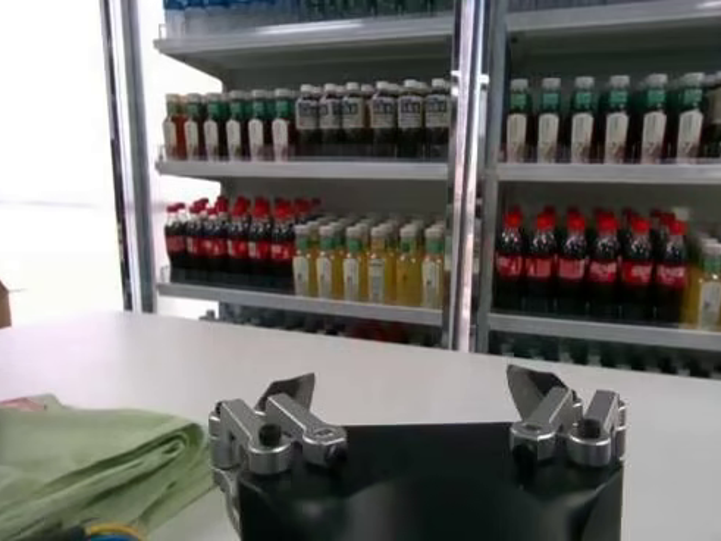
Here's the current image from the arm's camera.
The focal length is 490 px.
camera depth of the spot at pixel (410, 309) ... 120 cm
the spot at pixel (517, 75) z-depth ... 132 cm
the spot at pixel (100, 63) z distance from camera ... 228 cm
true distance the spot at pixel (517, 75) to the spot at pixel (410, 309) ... 72 cm
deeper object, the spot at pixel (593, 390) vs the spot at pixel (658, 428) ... The spot at pixel (593, 390)
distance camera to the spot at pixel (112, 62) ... 135 cm
